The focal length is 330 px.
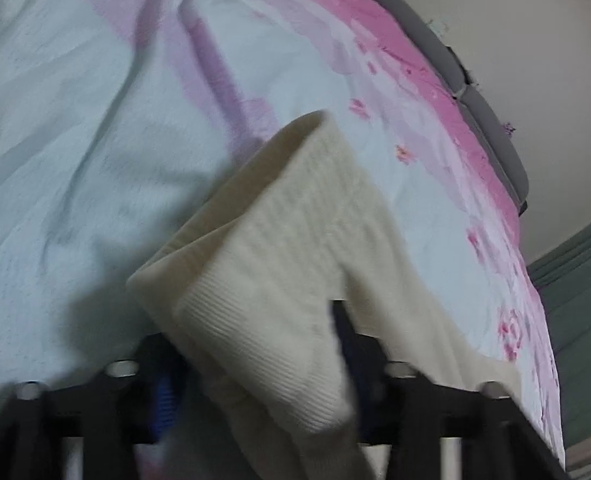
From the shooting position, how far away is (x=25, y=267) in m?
0.081

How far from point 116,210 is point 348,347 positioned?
9.5 cm

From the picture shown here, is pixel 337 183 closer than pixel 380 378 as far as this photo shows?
No

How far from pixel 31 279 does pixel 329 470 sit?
0.108 meters

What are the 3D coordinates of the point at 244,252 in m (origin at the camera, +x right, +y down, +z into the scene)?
(-0.014, 0.003, 0.089)

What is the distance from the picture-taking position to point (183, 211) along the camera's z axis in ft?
0.434

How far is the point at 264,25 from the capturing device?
28.1 cm

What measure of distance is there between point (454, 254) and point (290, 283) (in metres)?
0.334

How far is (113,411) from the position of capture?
59 millimetres

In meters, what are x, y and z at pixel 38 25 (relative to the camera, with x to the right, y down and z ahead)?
(-0.109, -0.093, 0.088)

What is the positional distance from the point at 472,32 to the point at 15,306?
2481 mm

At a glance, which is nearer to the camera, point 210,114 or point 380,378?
point 380,378

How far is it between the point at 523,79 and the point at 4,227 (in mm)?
2621

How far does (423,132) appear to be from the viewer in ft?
1.922

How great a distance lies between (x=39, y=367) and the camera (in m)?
0.072

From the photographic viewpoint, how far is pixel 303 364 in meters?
0.082

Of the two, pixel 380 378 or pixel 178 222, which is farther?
pixel 178 222

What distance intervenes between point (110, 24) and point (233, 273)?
150 millimetres

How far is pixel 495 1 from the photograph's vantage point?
1.500 m

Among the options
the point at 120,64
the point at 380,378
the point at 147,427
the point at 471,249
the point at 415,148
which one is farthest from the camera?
the point at 415,148

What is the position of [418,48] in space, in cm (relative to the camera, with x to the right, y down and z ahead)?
(73.1, -107.2, 157.5)

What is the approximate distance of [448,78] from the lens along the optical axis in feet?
5.465

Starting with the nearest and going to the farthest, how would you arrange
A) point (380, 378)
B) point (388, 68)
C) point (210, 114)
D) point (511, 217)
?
point (380, 378)
point (210, 114)
point (388, 68)
point (511, 217)
